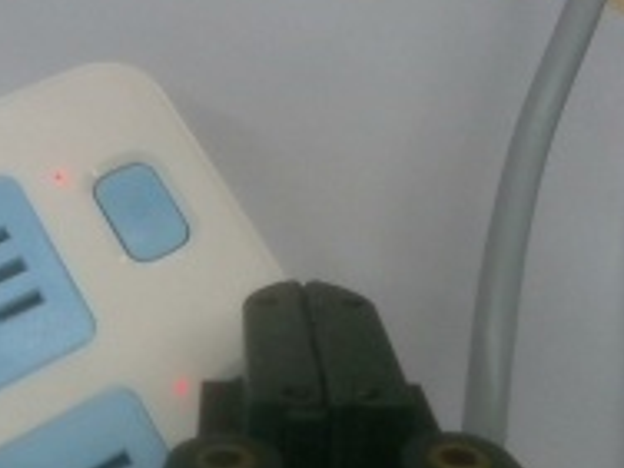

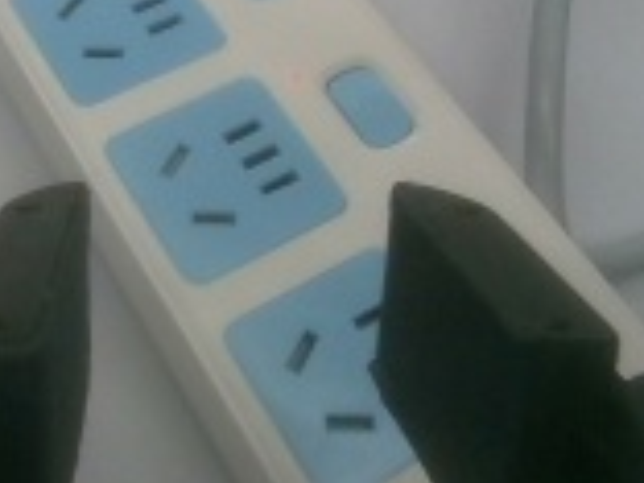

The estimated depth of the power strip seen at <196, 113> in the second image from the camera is 0.168 meters.
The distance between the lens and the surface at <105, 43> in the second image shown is 0.172 meters.
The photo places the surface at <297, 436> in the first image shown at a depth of 0.075 meters.
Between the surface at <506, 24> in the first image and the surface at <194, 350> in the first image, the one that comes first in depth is the surface at <194, 350> in the first image.
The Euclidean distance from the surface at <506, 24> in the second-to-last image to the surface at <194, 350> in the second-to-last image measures 0.129 meters.
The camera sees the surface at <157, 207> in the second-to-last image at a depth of 0.121 meters.
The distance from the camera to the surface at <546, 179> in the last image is 0.195 meters.
